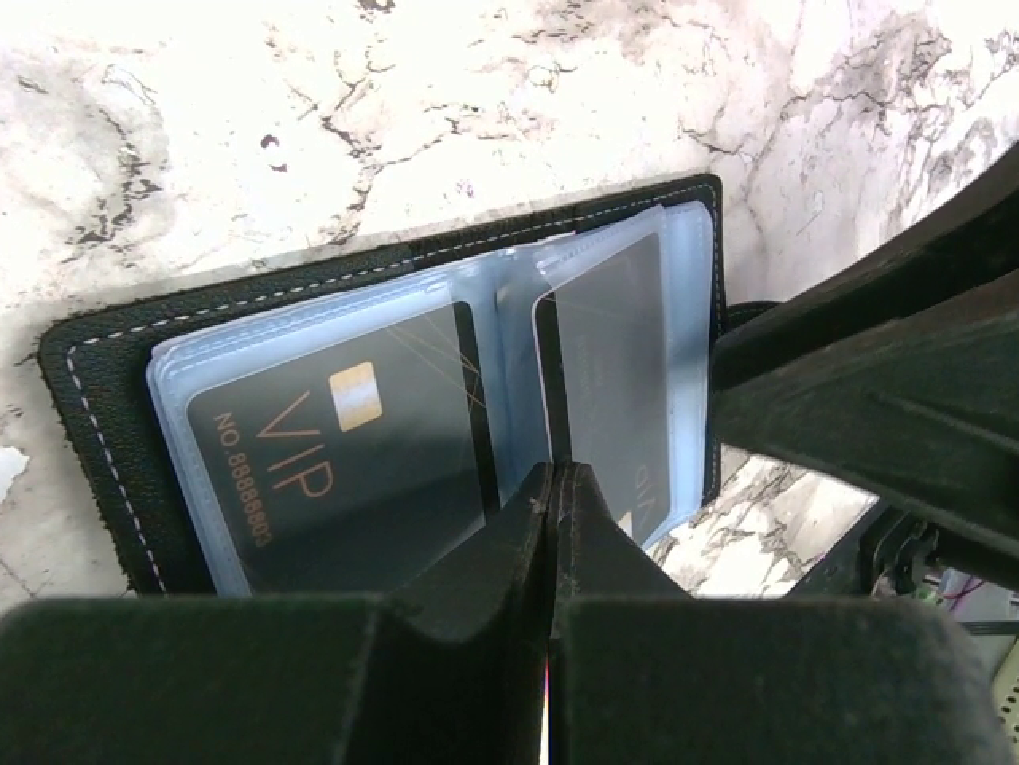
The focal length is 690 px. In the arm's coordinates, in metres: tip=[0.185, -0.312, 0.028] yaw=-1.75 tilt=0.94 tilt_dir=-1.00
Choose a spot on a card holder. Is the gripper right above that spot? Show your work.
Card holder: at (99, 346)
Going straight down, the gripper lands at: (499, 452)
Error right in the picture ~ -0.074 m
Error up in the picture ~ 0.038 m
Picture right, in the arm's axes = (cos(yaw), sin(yaw)) = (cos(-1.75), sin(-1.75)) = (-0.178, -0.984)
Picture up, in the arm's axes = (-sin(yaw), cos(yaw)) = (0.984, -0.178)
Move = error right * picture right + error up * picture up = -0.074 * (-0.178, -0.984) + 0.038 * (0.984, -0.178) = (0.051, 0.066) m
Goal = tip + move = (0.185, -0.312) + (0.051, 0.066) = (0.236, -0.246) m
Length of the move = sqrt(0.051**2 + 0.066**2) = 0.083 m
Lined up (within 0.02 m)? 0.083 >= 0.02, so no
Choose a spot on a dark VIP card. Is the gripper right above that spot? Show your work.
Dark VIP card: at (343, 439)
Going straight down, the gripper lands at: (499, 452)
Error right in the picture ~ -0.043 m
Error up in the picture ~ 0.017 m
Picture right, in the arm's axes = (cos(yaw), sin(yaw)) = (cos(-1.75), sin(-1.75)) = (-0.178, -0.984)
Picture up, in the arm's axes = (-sin(yaw), cos(yaw)) = (0.984, -0.178)
Move = error right * picture right + error up * picture up = -0.043 * (-0.178, -0.984) + 0.017 * (0.984, -0.178) = (0.024, 0.039) m
Goal = tip + move = (0.185, -0.312) + (0.024, 0.039) = (0.209, -0.273) m
Length of the move = sqrt(0.024**2 + 0.039**2) = 0.046 m
Lined up (within 0.02 m)? 0.046 >= 0.02, so no
